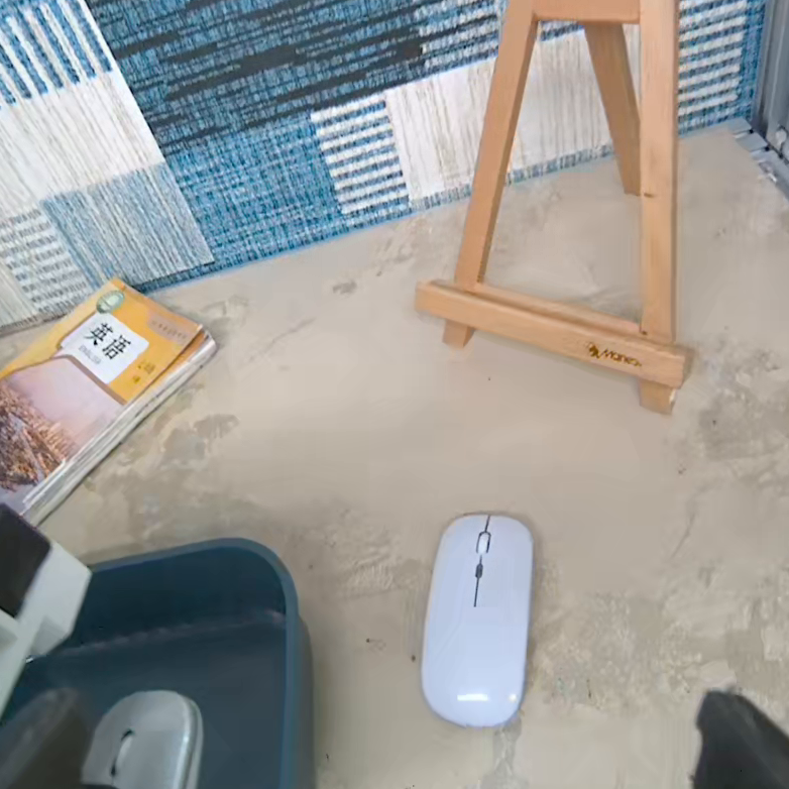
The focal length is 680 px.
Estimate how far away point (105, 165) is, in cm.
63.7
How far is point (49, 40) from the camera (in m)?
0.564
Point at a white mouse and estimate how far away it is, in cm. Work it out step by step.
Location: (478, 589)
Opposite edges: (426, 616), (528, 624)
Apparent size = √((528 - 426)² + (624 - 616)²) = 102 px
True size ≈ 5.6 cm
Depth = focal length × true size / apparent size = 680 × 5.6 / 102 = 37.3 cm
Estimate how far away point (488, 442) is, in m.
0.476
